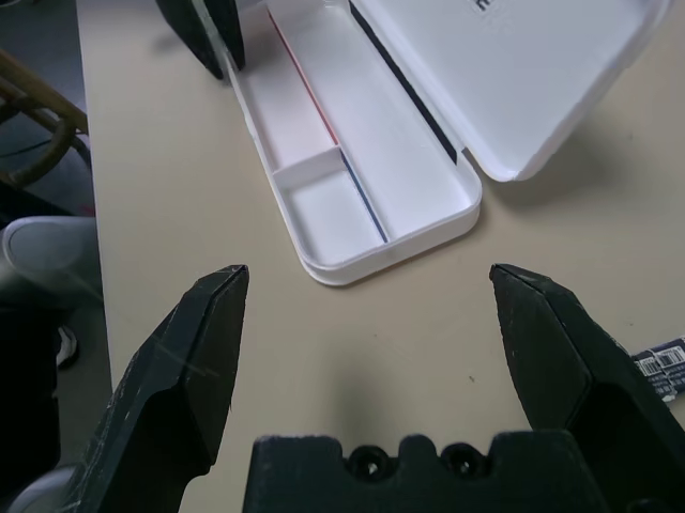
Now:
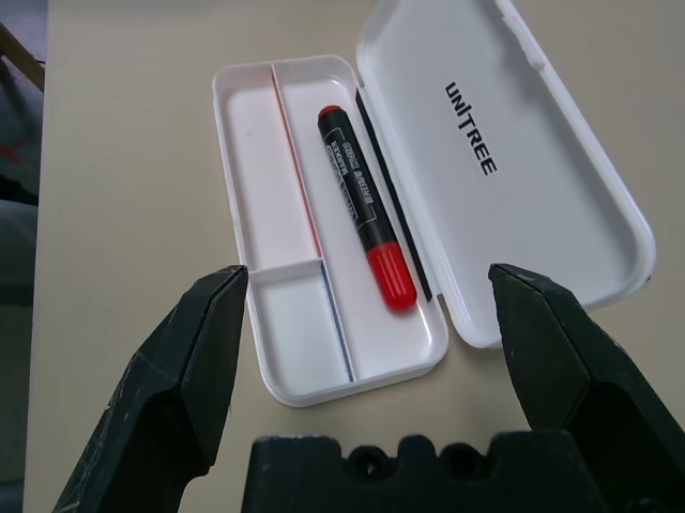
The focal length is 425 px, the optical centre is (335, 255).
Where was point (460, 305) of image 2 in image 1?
[486, 149]
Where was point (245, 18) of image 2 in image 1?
out of view
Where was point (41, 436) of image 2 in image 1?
[119, 348]
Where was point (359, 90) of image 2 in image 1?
[351, 1]
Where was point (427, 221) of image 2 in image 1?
[438, 89]
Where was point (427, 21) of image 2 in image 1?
out of view
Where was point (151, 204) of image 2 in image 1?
[182, 148]
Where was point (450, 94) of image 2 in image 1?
out of view
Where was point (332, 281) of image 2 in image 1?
[355, 168]
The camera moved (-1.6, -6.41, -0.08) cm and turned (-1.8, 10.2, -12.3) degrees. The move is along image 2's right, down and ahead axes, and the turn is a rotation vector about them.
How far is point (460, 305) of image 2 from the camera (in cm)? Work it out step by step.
Match in image 1: (486, 149)
Lens distortion: small
Without the rotation = (486, 149) rotated by (1.8, -10.2, 12.3) degrees = (426, 166)
Parallax in y = 166 - 305 = -139 px
Pixels from centre = 166 - 255 = -89 px
Depth = (focal length * move down - pixels from centre * move ahead) / parallax = (425 * (-6.41) - (-89) * (-0.08)) / (-139) = (-2724.25 - 7.12) / (-139) = -2731.37 / (-139) = 19.7 cm
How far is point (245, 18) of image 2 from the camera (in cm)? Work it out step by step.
Match in image 1: out of view, so can't triangulate
Depth ≈ 28.9 cm
